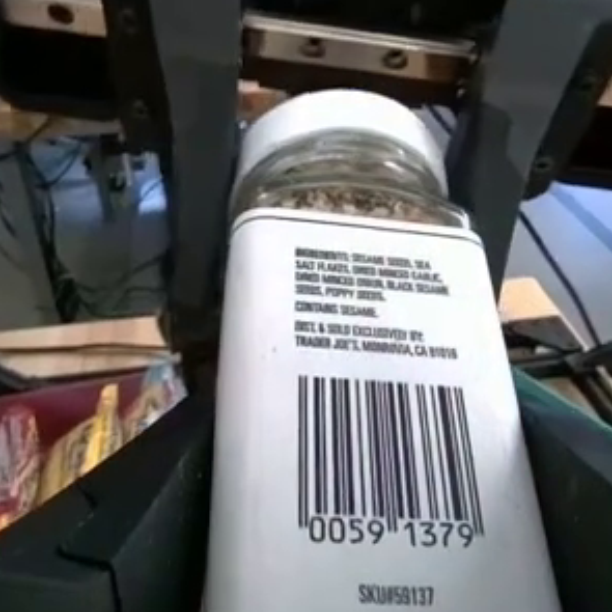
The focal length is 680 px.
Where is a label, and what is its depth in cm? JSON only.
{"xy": [380, 554], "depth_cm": 7.8}
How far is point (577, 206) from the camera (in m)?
2.880
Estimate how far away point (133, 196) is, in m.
2.981
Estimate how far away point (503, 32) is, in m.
0.141
